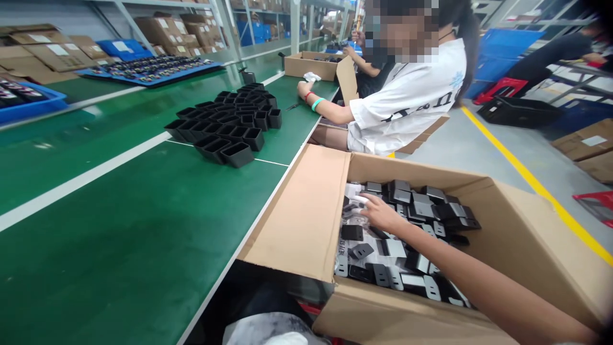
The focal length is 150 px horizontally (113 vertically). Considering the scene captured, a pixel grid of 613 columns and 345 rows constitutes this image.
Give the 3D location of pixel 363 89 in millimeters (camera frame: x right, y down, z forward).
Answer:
(521, -940, 1303)

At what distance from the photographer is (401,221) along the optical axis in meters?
0.35

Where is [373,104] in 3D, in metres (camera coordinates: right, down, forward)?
(0.206, -0.262, 0.442)

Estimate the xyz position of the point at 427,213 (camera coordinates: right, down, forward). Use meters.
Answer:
(0.390, 0.175, 0.472)

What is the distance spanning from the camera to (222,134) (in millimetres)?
349

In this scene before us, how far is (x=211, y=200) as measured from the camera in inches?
11.43

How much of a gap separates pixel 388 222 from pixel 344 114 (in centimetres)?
44.2

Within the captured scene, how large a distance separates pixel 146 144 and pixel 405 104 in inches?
28.76

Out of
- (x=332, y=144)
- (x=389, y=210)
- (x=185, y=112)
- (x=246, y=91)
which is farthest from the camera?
(x=332, y=144)

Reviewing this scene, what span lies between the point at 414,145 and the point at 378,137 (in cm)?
98.9

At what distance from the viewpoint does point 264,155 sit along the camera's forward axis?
381mm

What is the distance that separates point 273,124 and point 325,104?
0.22 metres

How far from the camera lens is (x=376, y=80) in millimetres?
1228

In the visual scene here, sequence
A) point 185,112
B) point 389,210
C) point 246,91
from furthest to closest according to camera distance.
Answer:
point 246,91 → point 185,112 → point 389,210

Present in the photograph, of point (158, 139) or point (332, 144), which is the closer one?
point (158, 139)

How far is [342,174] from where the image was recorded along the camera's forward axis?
0.41 m

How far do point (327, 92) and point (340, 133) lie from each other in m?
0.28

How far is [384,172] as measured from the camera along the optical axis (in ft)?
1.87

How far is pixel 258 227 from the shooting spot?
297 mm

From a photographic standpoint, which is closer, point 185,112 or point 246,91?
point 185,112

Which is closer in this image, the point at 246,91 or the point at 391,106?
the point at 391,106

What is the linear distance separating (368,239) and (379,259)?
0.07 metres

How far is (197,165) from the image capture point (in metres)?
0.35
